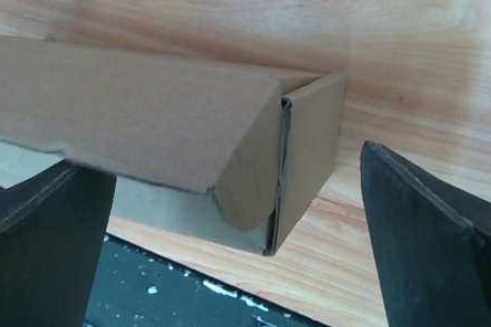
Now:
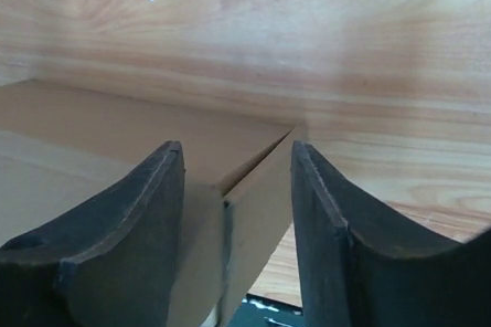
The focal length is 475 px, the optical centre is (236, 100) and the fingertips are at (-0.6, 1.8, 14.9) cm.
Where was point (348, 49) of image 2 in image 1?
[390, 61]
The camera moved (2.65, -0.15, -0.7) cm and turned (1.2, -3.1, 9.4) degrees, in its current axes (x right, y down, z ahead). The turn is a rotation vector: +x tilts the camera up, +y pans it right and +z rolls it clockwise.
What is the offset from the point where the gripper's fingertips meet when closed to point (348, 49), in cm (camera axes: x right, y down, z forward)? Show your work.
Same point in image 1: (390, 61)
Lens distortion: small
With the camera's turn undone = (390, 61) rotated by (-1.2, 3.1, -9.4) degrees = (411, 43)
Parallax in x = 411 - 348 = 63 px
Pixels from centre = 411 - 236 = 175 px
Depth = (focal length * move right - pixels from centre * move ahead) / parallax = (475 * 2.65 - 175 * (-0.7)) / 63 = (1258.75 - (-122.5)) / 63 = 1381.25 / 63 = 21.9 cm
Right of the camera = (x - centre x) * depth / focal length = (348 - 236) * 21.9 / 475 = 5.2 cm
Down from the camera = (y - centre y) * depth / focal length = (49 - 100) * 21.9 / 475 = -2.4 cm
Offset = (right, down, depth) - fingertips = (5.2, -2.4, 21.9) - (-0.6, 1.8, 14.9) = (5.8, -4.2, 7.0) cm
Would closing now pinch that exact spot? no
